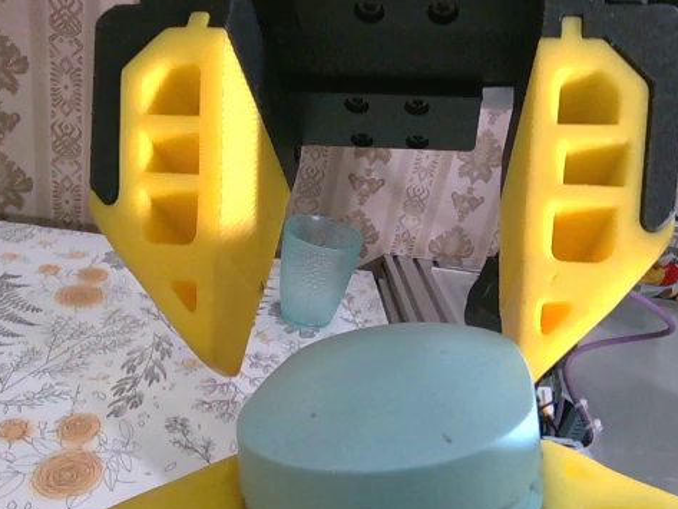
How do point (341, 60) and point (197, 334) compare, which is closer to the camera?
That's point (197, 334).
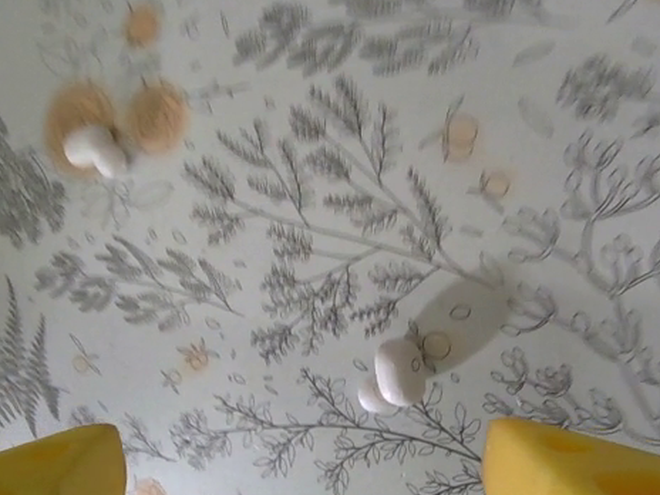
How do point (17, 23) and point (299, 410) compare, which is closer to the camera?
That's point (299, 410).
